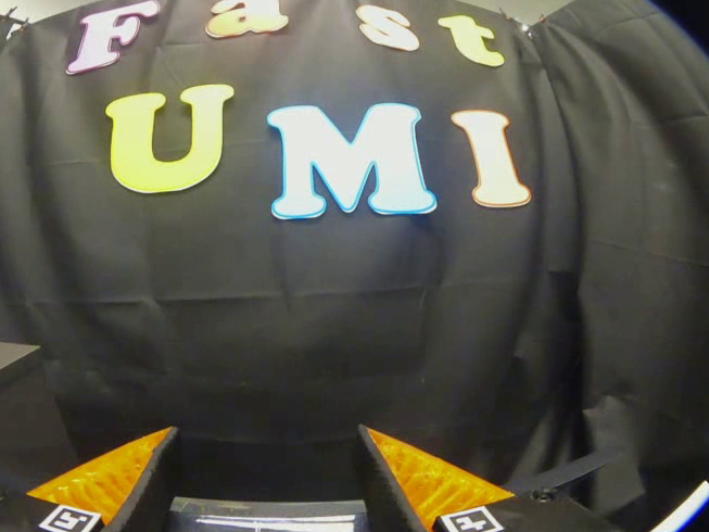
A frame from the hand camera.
the spot at pixel (97, 337) distance from lens: 670 millimetres
range to the spot at pixel (384, 111): 775 millimetres
depth of the spot at pixel (498, 298): 816 millimetres
the spot at pixel (305, 152) distance to camera: 748 millimetres
